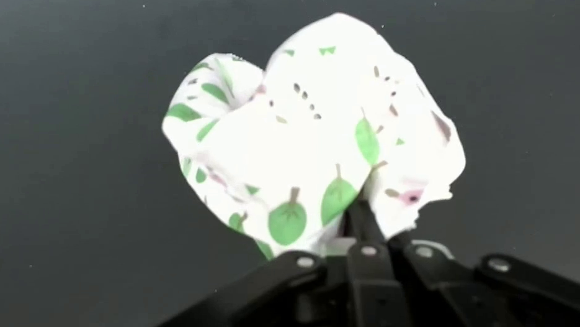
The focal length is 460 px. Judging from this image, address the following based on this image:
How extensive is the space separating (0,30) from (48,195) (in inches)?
5.30

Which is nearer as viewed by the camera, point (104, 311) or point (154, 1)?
point (154, 1)

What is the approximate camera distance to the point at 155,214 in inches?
15.90

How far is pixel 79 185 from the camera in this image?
1.277 feet

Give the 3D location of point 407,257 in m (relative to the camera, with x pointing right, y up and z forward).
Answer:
(0.033, -0.027, 0.128)

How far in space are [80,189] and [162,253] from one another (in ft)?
0.295

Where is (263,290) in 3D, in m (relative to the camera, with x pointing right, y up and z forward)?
(-0.006, -0.030, 0.107)

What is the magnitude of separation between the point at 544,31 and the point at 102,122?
1.242 feet

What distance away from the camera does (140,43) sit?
0.360m

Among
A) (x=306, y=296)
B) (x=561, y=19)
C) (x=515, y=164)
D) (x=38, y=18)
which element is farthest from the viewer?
(x=515, y=164)

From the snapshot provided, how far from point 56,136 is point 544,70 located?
0.419m

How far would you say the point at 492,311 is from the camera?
0.307ft

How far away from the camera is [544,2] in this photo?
38.4cm

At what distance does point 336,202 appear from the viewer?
16.2 centimetres

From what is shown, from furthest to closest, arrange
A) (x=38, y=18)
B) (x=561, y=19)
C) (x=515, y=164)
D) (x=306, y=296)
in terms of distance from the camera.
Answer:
(x=515, y=164) → (x=561, y=19) → (x=38, y=18) → (x=306, y=296)

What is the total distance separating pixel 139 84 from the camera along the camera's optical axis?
36.9 centimetres

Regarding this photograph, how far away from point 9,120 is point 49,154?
0.126ft

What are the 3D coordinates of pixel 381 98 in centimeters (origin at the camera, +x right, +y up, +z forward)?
(3.4, 2.4, 17.2)

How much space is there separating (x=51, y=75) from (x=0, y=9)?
0.183 ft

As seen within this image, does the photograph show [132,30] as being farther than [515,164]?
No

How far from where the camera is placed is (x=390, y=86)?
0.172m

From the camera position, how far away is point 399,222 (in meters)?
0.153

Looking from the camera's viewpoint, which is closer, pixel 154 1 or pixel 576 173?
pixel 154 1
